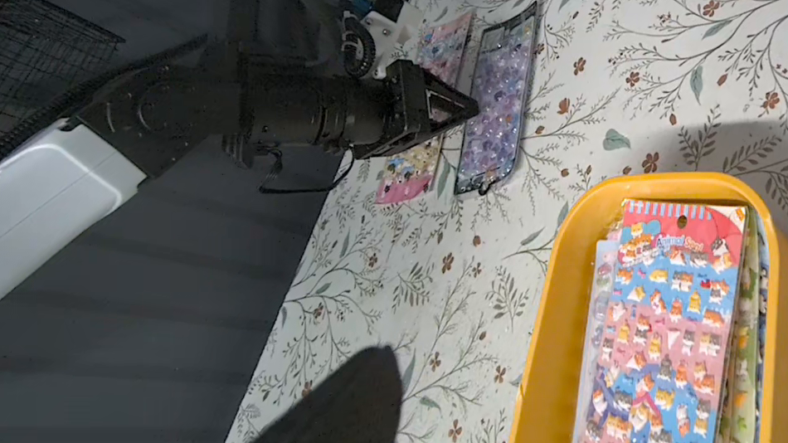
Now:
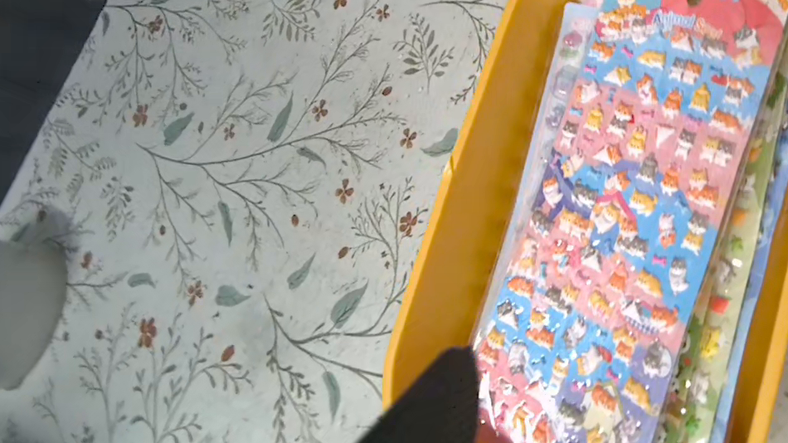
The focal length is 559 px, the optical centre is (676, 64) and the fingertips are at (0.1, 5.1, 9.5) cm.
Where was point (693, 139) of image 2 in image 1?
[692, 337]
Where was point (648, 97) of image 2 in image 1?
[658, 307]
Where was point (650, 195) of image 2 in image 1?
[668, 391]
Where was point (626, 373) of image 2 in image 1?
out of view
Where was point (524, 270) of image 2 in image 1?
out of view
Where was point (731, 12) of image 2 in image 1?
[707, 227]
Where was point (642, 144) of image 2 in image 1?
[658, 348]
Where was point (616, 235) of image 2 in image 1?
[648, 431]
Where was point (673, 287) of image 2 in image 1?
out of view
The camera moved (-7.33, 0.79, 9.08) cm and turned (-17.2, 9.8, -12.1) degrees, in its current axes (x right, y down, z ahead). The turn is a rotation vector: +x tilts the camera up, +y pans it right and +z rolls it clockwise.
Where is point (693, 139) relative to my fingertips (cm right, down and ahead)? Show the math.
Match in image 1: (692, 337)
Lens distortion: small
Without the rotation = (692, 337) rotated by (17.2, -9.8, 12.1) degrees = (562, 142)
Parallax in x = 562 - 693 = -131 px
Pixels from centre = 562 - 676 = -114 px
Depth = (focal length × move right - pixels from centre × move ahead) / parallax = (559 × (-7.33) - (-114) × 9.08) / (-131) = (-4097.47 - (-1035.12)) / (-131) = -3062.35 / (-131) = 23.4 cm
Right of the camera = (x - centre x) × depth / focal length = (693 - 676) × 23.4 / 559 = 0.7 cm
Down from the camera = (y - centre y) × depth / focal length = (139 - 64) × 23.4 / 559 = 3.1 cm
From the fingertips = (right, down, depth) - fingertips = (0.7, 3.1, 23.4) - (0.1, 5.1, 9.5) = (0.6, -2.0, 13.9) cm
If I closed now, would that point be between the fingertips? no
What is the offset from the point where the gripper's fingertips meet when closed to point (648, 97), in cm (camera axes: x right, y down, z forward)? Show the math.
Match in image 1: (658, 307)
Lens distortion: small
Without the rotation = (658, 307) rotated by (17.2, -9.8, 12.1) degrees = (535, 112)
Parallax in x = 535 - 648 = -113 px
Pixels from centre = 535 - 676 = -141 px
Depth = (focal length × move right - pixels from centre × move ahead) / parallax = (559 × (-7.33) - (-141) × 9.08) / (-113) = (-4097.47 - (-1280.28)) / (-113) = -2817.19 / (-113) = 24.9 cm
Right of the camera = (x - centre x) × depth / focal length = (648 - 676) × 24.9 / 559 = -1.2 cm
Down from the camera = (y - centre y) × depth / focal length = (97 - 64) × 24.9 / 559 = 1.5 cm
From the fingertips = (right, down, depth) - fingertips = (-1.2, 1.5, 24.9) - (0.1, 5.1, 9.5) = (-1.3, -3.6, 15.4) cm
If I closed now, would that point be between the fingertips? no
